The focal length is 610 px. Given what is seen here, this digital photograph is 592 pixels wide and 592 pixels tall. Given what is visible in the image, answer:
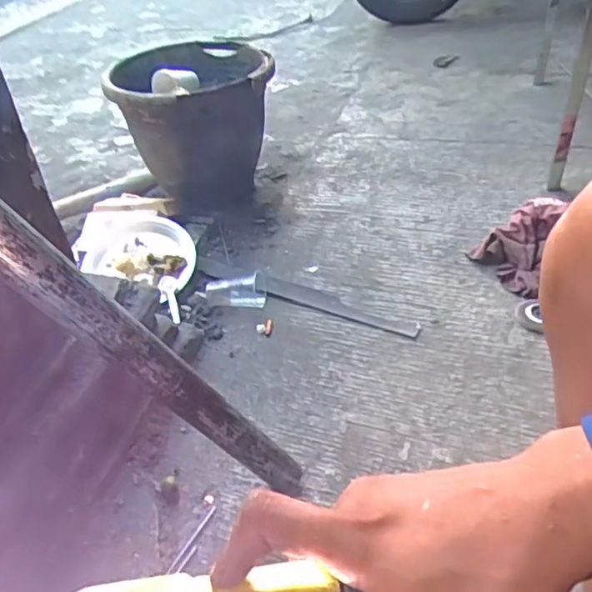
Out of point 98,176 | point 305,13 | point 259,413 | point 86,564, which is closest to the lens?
point 86,564

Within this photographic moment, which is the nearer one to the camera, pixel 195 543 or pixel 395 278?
pixel 195 543

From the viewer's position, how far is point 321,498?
796 mm

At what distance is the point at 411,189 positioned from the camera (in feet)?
4.42

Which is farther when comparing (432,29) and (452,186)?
(432,29)

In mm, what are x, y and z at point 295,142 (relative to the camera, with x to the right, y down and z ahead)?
(-1, -411, 1620)

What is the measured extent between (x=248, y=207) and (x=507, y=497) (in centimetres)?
119.7

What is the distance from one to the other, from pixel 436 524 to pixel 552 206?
956mm

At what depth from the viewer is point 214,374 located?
0.96 m

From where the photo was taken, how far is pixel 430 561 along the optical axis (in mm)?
239

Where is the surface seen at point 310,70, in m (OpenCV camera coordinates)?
(0.048, -0.745, 2.004)

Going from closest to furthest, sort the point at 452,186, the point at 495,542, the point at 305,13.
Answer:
the point at 495,542 → the point at 452,186 → the point at 305,13

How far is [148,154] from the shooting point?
1311mm

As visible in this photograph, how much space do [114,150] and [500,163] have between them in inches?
40.09

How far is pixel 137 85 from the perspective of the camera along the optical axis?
132.9 cm

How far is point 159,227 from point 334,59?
117.3cm

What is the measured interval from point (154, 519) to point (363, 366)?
0.38 m

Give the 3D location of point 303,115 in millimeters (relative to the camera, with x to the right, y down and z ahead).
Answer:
(20, -520, 1748)

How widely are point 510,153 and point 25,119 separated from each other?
1.53 m

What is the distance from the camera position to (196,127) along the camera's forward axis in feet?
4.04

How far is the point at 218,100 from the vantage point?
118.7 cm

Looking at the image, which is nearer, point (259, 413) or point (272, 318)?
point (259, 413)

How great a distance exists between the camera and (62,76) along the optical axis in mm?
2229
